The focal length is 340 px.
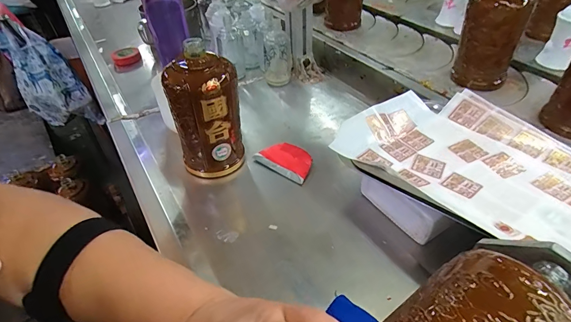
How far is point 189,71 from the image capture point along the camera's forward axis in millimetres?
404

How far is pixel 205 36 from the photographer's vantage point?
870 millimetres

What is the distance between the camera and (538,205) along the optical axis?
357 mm

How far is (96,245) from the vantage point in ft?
0.842

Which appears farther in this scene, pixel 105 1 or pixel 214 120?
pixel 105 1

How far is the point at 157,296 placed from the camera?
0.225 m

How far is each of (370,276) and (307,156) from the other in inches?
7.88

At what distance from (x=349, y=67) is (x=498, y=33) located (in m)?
0.267

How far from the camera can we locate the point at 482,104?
1.556 feet

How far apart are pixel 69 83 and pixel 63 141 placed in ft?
2.893

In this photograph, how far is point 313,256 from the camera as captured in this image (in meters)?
0.396

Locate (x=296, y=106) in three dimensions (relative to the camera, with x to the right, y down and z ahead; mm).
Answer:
(21, -103, 640)

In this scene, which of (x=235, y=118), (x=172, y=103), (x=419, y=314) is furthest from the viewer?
(x=235, y=118)

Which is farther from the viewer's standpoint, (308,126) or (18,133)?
(18,133)

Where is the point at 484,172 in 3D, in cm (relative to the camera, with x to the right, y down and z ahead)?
(23.7, 1.4, 40.2)

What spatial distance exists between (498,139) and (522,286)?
307 millimetres

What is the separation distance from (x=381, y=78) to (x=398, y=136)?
222mm

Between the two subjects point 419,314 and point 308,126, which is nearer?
point 419,314

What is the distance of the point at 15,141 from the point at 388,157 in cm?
158.9

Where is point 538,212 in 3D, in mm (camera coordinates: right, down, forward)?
(262, 53, 350)

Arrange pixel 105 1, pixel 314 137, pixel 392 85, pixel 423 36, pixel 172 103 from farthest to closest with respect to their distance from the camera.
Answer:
pixel 105 1
pixel 423 36
pixel 392 85
pixel 314 137
pixel 172 103

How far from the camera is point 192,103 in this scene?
408 mm

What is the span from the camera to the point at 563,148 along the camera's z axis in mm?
412
